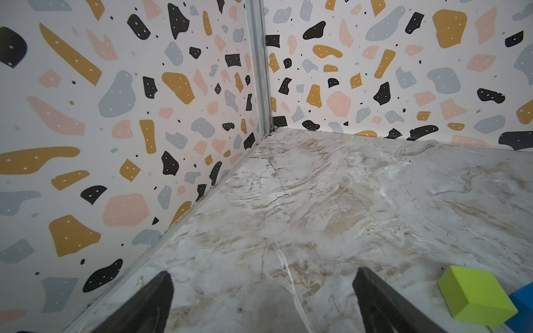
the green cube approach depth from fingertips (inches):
1.0
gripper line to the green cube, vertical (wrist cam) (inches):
down by 2.4
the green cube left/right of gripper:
right
